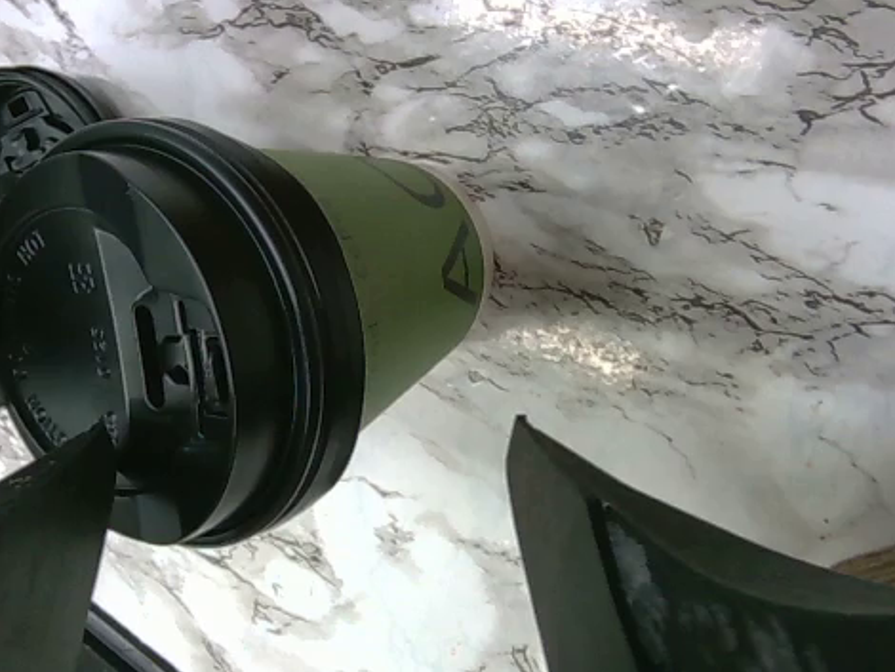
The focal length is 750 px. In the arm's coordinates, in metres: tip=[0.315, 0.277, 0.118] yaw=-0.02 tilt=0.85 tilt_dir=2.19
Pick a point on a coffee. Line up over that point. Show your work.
Coffee: pixel (298, 299)
Where the gripper would land: (309, 449)
Offset right in the picture ~ 0.007 m
Offset up in the picture ~ 0.032 m
Picture right, in the arm's axes = (cos(yaw), sin(yaw)) = (cos(-0.02), sin(-0.02)) = (1.000, -0.020)
Picture up, in the arm's axes = (-sin(yaw), cos(yaw)) = (0.020, 1.000)
Move = offset right * picture right + offset up * picture up = 0.007 * (1.000, -0.020) + 0.032 * (0.020, 1.000) = (0.008, 0.032) m
Goal = tip + move = (0.315, 0.277) + (0.008, 0.032) = (0.323, 0.309) m
Distance to move = sqrt(0.008**2 + 0.032**2) = 0.033 m
Lined up already (within 0.02 m)? 0.033 >= 0.02, so no
